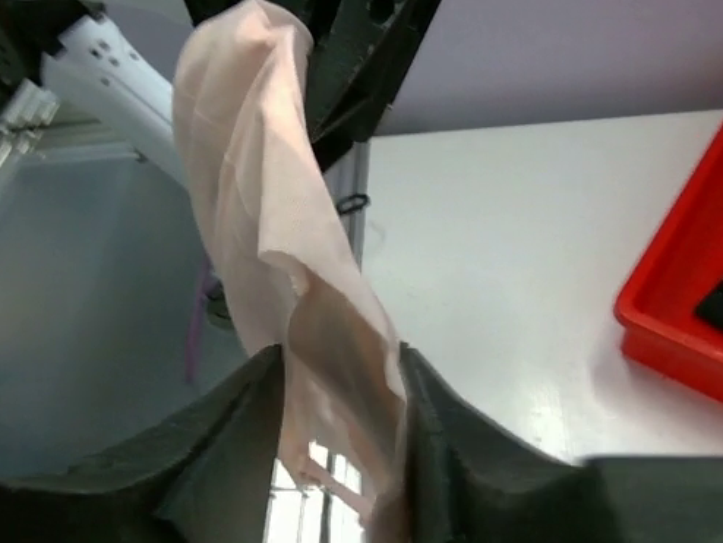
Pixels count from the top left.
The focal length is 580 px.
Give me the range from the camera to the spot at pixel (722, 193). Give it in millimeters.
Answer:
Estimated at 612mm.
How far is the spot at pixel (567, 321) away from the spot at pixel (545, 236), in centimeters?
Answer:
11.0cm or so.
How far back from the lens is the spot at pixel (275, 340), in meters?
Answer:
0.152m or so.
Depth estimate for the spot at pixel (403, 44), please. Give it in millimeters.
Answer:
Roughly 201mm.
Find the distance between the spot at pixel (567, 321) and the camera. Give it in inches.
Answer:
21.7in.
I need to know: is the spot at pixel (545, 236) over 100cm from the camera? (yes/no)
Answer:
no
